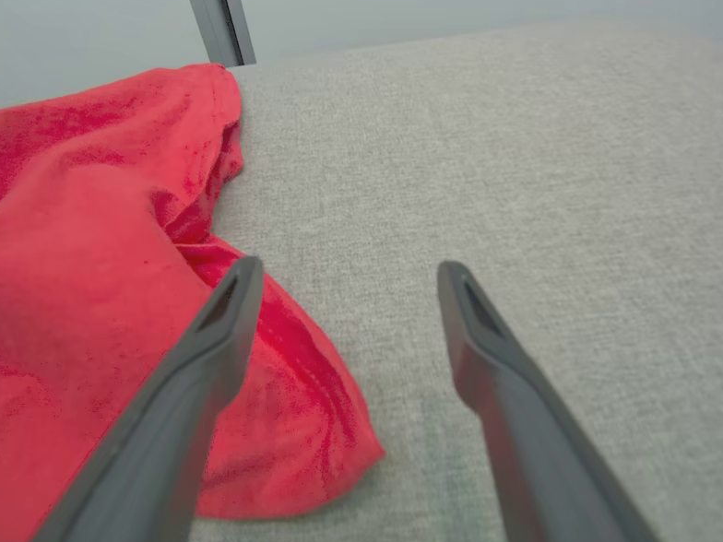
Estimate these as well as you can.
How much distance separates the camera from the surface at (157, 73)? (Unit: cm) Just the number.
27.9
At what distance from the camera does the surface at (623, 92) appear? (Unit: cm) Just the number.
24.4
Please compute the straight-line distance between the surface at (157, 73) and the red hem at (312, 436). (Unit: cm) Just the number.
26.2
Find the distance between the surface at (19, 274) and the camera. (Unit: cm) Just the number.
12.9
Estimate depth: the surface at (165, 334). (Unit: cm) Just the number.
12.6
